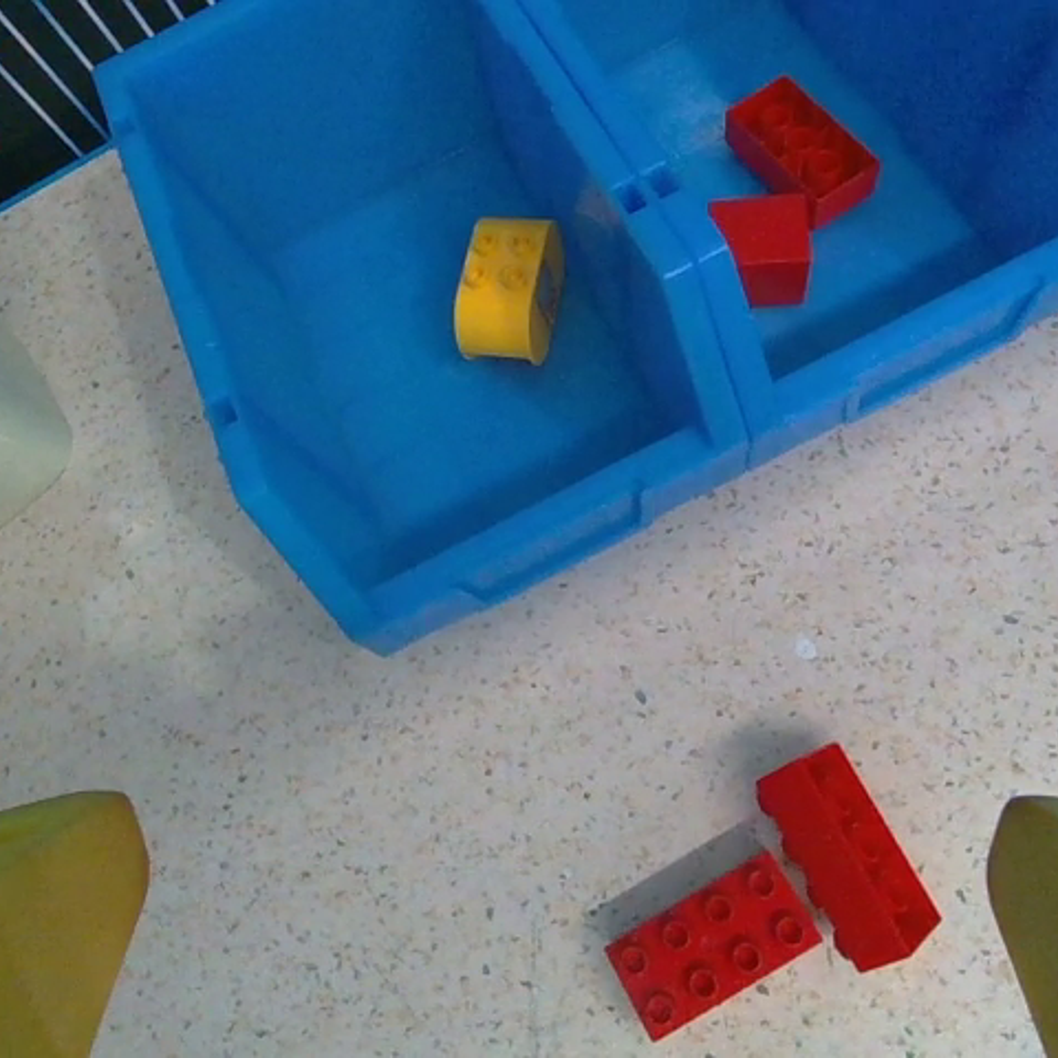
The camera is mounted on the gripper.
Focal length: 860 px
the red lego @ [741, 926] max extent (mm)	62
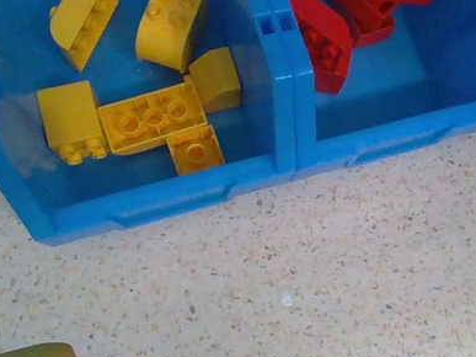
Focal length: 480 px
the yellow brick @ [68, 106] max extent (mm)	49
